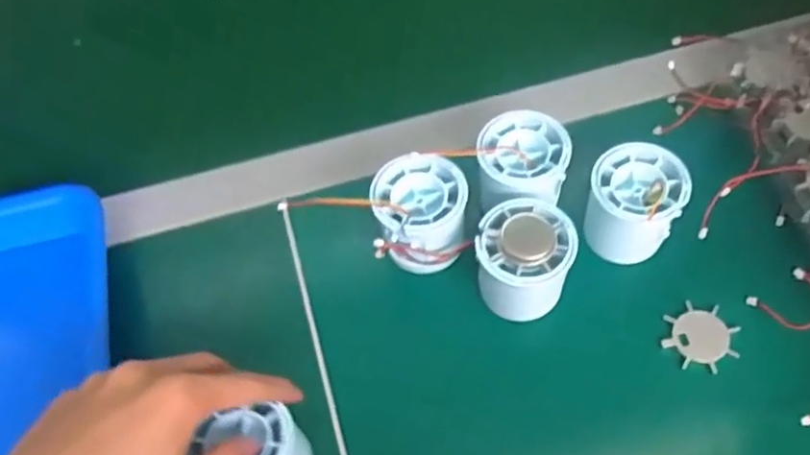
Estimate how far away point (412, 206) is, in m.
0.378
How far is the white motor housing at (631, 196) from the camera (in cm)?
40.6
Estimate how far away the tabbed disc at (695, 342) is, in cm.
39.4
